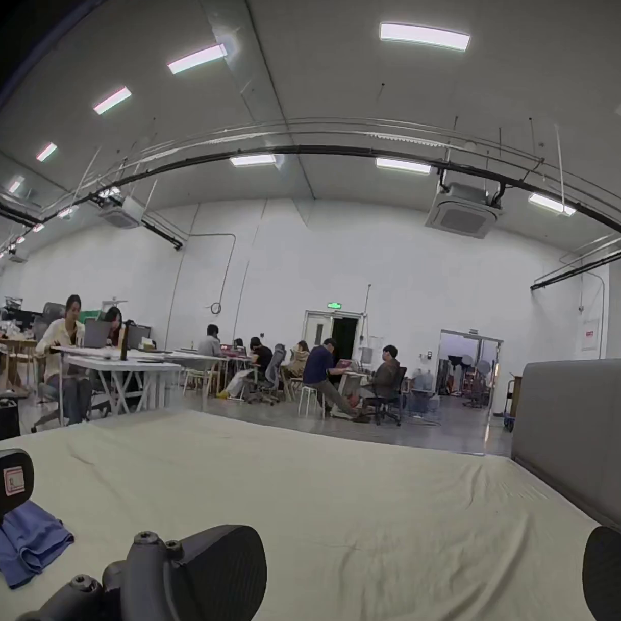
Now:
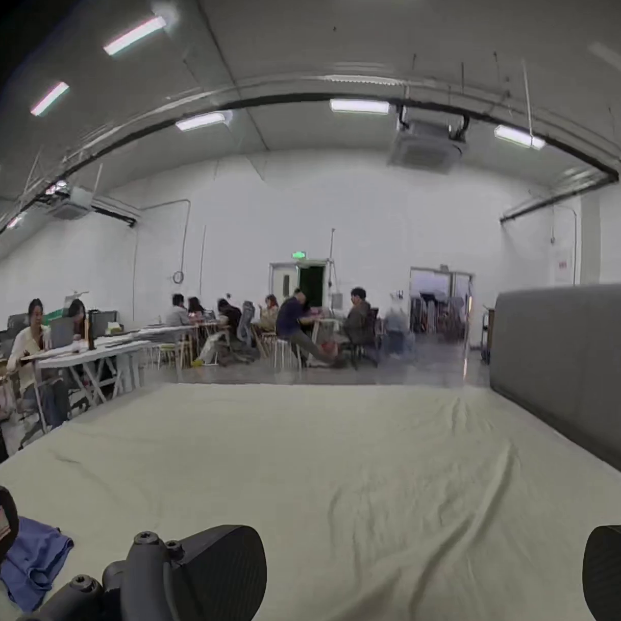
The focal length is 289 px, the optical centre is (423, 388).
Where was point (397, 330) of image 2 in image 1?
[423, 391]
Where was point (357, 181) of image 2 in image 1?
[396, 240]
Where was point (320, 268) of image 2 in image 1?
[353, 320]
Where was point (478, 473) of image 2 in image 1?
[493, 543]
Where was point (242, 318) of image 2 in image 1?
[272, 360]
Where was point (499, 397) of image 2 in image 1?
[520, 468]
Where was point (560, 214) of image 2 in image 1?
[589, 282]
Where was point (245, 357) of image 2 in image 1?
[271, 398]
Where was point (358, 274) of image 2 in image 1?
[390, 331]
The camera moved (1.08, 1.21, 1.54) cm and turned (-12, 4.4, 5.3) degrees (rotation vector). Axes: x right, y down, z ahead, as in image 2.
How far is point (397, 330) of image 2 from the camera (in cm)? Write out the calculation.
Match in image 1: (423, 391)
Lens distortion: small
Corrected for the turn = (423, 391) rotated by (12, -4.4, -5.3) degrees = (398, 331)
Parallax in x = 398 - 397 = 1 px, too small to triangulate
Depth by eye ≈ 618.1 cm
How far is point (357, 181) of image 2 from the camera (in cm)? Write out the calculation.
Match in image 1: (396, 240)
Lens distortion: too large to triangulate
Depth by eye ≈ 587.0 cm
